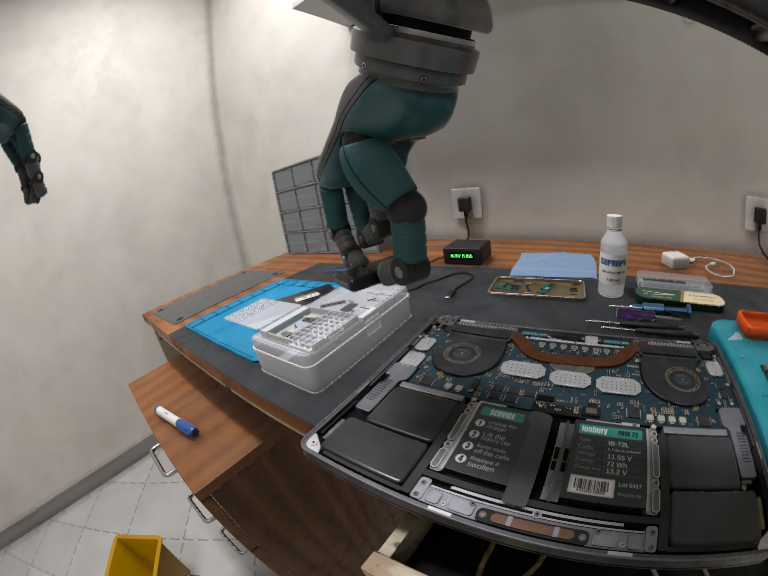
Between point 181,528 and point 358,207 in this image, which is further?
point 181,528

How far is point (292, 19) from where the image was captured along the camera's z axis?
33.71 inches

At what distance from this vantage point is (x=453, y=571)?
0.531 feet

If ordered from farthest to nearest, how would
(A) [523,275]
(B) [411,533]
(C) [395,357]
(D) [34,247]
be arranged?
(D) [34,247] > (A) [523,275] > (C) [395,357] > (B) [411,533]

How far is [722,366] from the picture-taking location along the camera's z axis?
0.527 ft

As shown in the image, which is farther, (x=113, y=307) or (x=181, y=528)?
(x=113, y=307)

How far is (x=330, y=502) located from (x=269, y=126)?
1.31 metres

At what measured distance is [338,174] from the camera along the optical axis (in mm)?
185

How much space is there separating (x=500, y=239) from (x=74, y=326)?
164.8cm

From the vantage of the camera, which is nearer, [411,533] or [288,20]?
[411,533]

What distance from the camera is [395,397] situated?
0.25m

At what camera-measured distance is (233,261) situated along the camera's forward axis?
1.53 m

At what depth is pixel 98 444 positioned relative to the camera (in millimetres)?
883

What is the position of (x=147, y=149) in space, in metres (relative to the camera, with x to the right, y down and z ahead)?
(-1.099, -0.643, 1.055)

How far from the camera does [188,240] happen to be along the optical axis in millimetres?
1306

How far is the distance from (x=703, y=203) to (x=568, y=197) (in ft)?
1.21

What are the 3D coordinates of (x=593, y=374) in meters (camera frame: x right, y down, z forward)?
(0.185, 0.076, 0.225)

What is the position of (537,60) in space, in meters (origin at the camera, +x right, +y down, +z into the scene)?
(0.372, -0.551, 0.550)

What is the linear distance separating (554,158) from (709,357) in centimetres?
60.2

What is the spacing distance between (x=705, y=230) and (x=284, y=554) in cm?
112.0

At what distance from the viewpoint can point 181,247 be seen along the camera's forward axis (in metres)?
1.28

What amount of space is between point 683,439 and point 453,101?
26.6 cm

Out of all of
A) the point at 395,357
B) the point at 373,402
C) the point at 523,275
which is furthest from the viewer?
the point at 523,275
